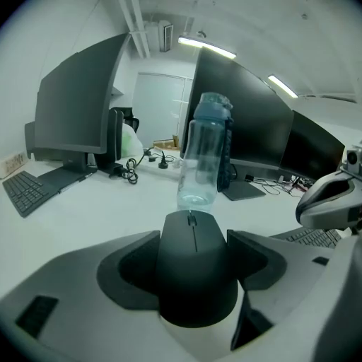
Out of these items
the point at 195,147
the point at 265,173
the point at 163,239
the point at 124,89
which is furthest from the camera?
the point at 124,89

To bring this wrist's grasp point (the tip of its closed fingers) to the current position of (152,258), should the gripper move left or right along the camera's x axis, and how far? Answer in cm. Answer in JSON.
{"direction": "left", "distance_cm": 4.4}

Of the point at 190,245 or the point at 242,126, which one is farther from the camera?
the point at 242,126

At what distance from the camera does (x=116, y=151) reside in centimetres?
44.3

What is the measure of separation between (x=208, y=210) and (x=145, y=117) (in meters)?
2.83

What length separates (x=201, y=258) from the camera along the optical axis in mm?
72

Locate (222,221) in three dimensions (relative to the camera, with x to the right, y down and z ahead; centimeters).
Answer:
(9.7, 9.7, 23.4)

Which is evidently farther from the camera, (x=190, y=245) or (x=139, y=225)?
(x=139, y=225)

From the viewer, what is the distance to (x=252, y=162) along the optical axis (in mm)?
356

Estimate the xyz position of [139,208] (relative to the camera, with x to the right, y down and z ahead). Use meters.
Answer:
(-0.098, 0.065, 0.241)

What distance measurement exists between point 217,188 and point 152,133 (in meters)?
2.75

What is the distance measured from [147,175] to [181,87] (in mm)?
2804

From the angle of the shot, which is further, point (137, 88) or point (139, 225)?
point (137, 88)

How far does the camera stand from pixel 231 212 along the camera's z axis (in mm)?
266

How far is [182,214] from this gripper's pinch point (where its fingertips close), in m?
0.03

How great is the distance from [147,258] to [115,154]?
489 mm

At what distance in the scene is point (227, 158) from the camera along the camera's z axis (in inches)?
6.50

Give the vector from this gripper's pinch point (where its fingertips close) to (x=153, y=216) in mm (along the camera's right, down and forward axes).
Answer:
(-80, 26, 117)

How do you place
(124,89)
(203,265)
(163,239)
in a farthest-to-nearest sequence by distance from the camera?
(124,89)
(163,239)
(203,265)

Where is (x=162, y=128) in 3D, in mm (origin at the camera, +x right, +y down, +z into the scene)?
(-484, -1307, 2489)

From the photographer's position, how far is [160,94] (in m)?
2.14

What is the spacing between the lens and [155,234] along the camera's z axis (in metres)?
0.09

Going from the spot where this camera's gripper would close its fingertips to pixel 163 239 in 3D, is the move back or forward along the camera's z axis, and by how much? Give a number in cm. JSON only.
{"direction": "back", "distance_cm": 1.9}

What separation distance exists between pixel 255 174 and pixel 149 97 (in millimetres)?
2825

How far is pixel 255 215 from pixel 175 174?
0.31 metres

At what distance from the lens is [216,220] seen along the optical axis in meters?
0.23

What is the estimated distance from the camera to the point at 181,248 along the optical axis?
0.261ft
